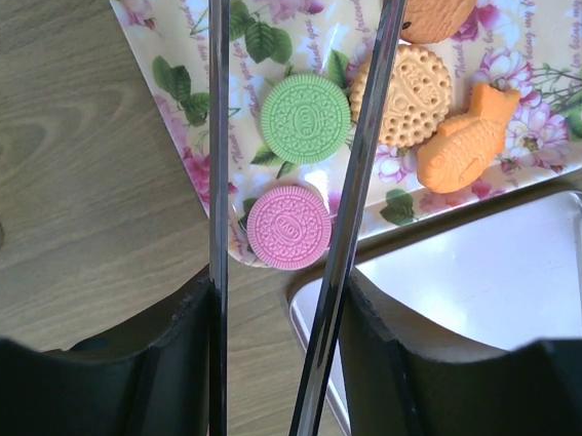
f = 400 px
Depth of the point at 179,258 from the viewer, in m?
0.235
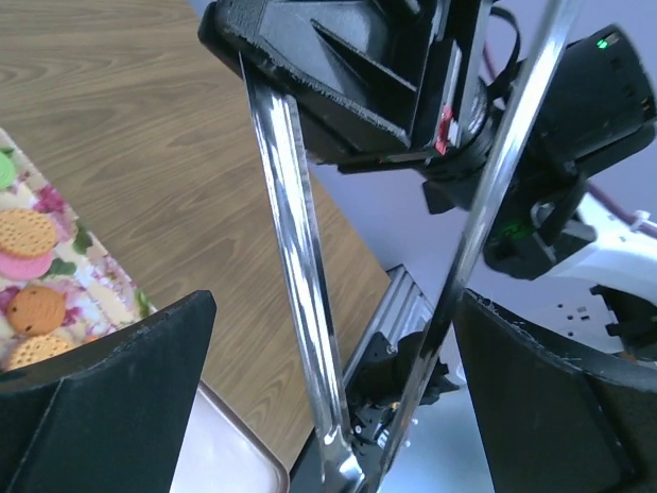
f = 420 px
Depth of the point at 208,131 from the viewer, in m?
0.621
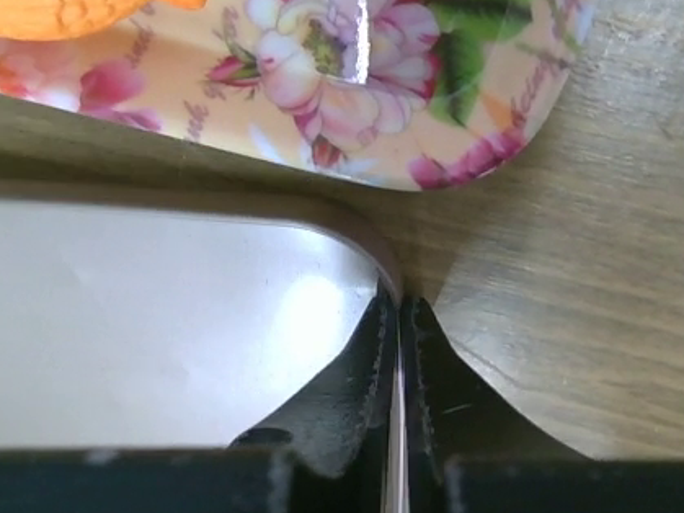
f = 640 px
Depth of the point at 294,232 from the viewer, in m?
0.135
